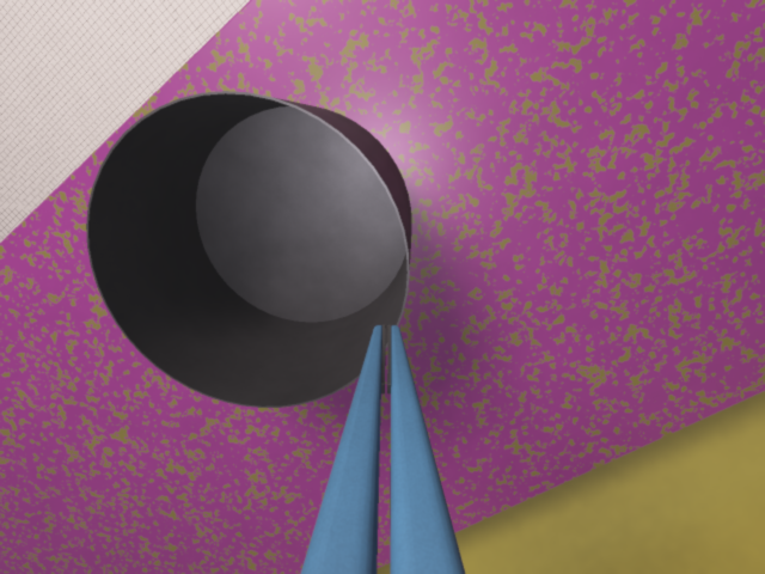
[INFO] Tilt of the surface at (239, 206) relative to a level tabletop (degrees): 0
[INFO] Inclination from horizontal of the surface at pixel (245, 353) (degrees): 90
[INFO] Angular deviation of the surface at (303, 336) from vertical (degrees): 0
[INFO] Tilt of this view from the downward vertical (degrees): 20
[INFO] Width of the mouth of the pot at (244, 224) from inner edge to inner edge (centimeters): 20.6
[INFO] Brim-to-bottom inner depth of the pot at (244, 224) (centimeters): 14.4
